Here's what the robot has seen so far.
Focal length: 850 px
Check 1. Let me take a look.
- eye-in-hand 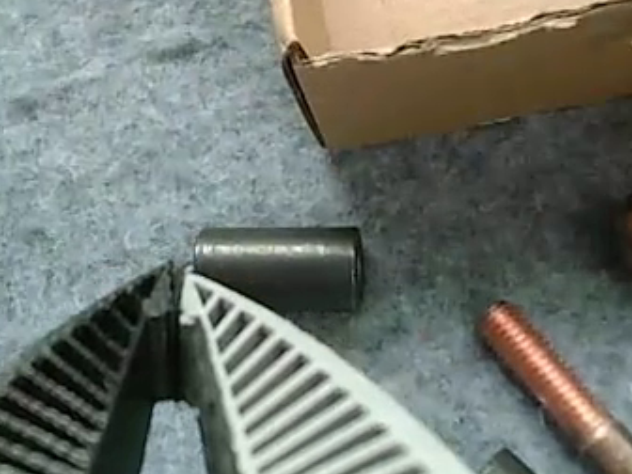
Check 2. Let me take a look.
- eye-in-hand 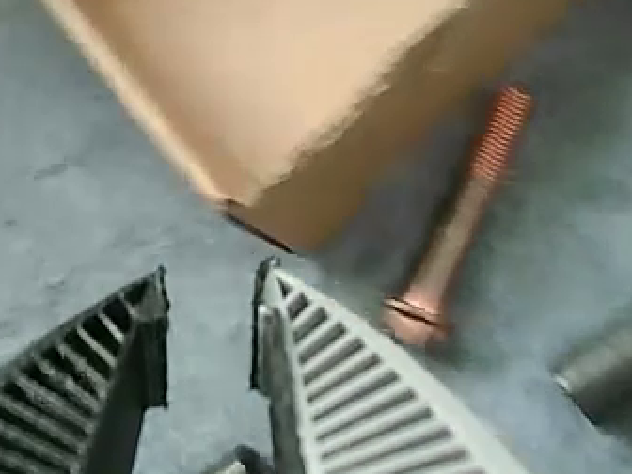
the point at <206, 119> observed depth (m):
0.267
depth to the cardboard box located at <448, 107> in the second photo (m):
0.236
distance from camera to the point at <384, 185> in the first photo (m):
0.191
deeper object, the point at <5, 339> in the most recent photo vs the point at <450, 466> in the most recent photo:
point at <5, 339> in the most recent photo
